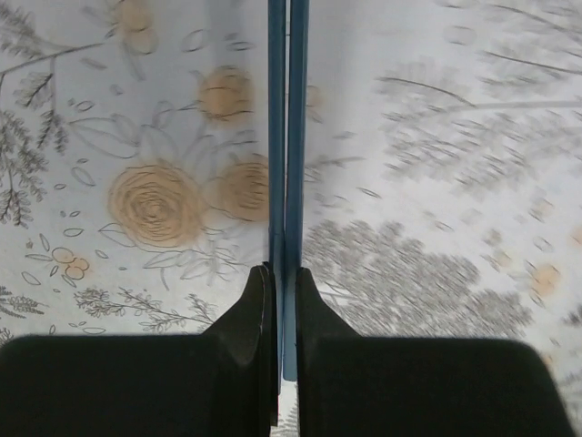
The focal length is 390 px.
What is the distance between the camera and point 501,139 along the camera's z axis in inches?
5.91

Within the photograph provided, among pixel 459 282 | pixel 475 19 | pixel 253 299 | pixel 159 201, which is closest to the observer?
pixel 253 299

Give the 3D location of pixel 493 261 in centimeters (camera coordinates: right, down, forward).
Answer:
(9.3, 2.0, 17.7)

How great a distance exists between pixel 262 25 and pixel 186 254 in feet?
0.323

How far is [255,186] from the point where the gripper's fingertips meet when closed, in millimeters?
37

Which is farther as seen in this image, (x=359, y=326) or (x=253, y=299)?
(x=359, y=326)

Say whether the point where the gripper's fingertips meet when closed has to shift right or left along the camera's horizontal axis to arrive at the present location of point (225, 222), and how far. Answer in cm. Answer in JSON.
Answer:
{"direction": "left", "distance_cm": 2.6}

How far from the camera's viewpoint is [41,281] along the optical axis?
0.181 metres

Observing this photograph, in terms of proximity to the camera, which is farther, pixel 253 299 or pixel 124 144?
pixel 124 144

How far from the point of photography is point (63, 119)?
14.5cm

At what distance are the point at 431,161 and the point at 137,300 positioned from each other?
0.147 metres

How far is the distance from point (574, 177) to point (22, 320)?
0.260m

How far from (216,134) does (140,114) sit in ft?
0.094

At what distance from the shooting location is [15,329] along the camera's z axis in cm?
19.4

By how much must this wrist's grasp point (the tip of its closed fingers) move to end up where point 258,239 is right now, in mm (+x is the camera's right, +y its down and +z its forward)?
(-12, -11, 22)

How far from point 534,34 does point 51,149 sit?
7.10 inches

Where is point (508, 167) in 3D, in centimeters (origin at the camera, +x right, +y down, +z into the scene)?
(8.7, -2.0, 15.6)

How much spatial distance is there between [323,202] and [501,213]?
3.01 inches

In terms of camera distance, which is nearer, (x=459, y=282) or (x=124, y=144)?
(x=124, y=144)

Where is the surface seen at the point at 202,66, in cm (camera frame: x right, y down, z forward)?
(-3.1, -5.3, 13.7)

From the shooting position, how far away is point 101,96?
14.1cm

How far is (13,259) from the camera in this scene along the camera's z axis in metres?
0.175

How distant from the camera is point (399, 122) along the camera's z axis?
0.147 meters

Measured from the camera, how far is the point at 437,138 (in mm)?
150

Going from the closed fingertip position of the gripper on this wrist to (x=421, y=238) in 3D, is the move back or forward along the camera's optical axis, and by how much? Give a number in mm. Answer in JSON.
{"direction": "forward", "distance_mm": 22}

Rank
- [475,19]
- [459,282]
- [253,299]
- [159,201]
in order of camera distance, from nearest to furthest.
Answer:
[253,299]
[475,19]
[159,201]
[459,282]

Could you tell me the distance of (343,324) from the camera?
92 millimetres
